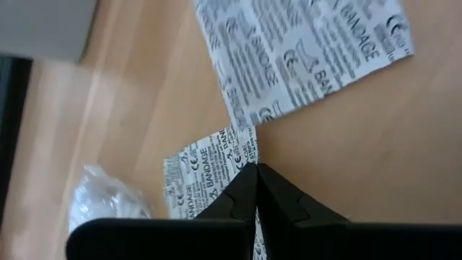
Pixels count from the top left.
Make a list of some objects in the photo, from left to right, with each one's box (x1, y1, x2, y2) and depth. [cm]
- black object: [0, 56, 32, 223]; 29.0 cm
- gray box: [0, 0, 97, 61]; 19.5 cm
- clear plastic wrapper: [69, 165, 152, 233]; 17.5 cm
- white bandage packet: [164, 126, 266, 259]; 14.3 cm
- white bandage packet: [195, 0, 414, 130]; 12.1 cm

